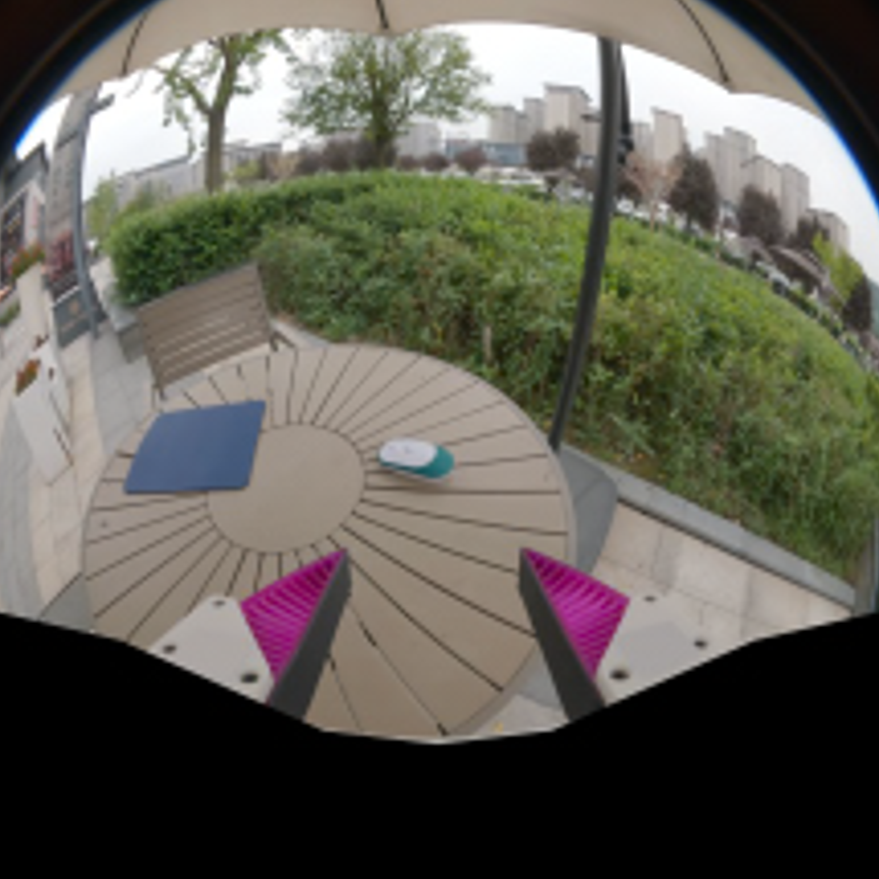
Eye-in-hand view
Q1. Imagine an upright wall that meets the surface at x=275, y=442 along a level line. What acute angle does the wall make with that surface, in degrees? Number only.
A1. 90

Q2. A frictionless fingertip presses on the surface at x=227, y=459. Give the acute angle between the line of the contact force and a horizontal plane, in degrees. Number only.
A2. 90

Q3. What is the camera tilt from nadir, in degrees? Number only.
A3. 48

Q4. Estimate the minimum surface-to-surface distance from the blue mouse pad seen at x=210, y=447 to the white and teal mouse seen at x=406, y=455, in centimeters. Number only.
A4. 19.3

